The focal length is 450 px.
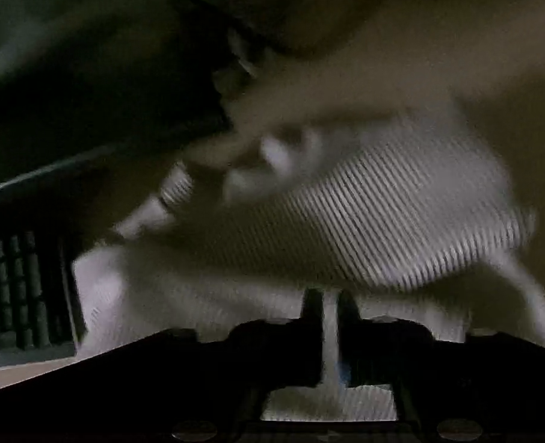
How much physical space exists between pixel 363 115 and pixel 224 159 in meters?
0.096

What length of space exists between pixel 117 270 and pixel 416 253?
0.182m

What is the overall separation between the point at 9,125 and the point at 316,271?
20.5 centimetres

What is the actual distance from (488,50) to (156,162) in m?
0.257

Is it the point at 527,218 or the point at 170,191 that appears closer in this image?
the point at 527,218

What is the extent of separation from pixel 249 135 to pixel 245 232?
70mm

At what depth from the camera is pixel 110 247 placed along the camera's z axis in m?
0.289

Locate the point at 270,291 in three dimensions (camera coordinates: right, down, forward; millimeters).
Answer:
(-1, 39, 254)

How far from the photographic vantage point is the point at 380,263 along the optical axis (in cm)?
24.5

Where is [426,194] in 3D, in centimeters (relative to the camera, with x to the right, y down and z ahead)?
(9.0, -1.5, 25.5)

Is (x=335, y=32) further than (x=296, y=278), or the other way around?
(x=335, y=32)

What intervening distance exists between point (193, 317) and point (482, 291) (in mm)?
161

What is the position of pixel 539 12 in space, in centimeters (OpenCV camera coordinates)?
(21.6, -17.1, 29.5)

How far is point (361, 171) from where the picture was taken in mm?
272

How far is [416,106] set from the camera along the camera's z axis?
11.01 inches

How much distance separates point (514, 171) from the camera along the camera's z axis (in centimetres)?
24.6

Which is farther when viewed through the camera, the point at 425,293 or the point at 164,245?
the point at 164,245

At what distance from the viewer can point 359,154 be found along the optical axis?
27.7 cm

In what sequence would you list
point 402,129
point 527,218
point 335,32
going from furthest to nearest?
point 335,32
point 402,129
point 527,218

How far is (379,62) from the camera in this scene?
30.4 centimetres

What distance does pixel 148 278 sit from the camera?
272 millimetres

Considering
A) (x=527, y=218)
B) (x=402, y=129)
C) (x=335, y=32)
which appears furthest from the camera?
(x=335, y=32)

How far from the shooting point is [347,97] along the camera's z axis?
29.7 cm
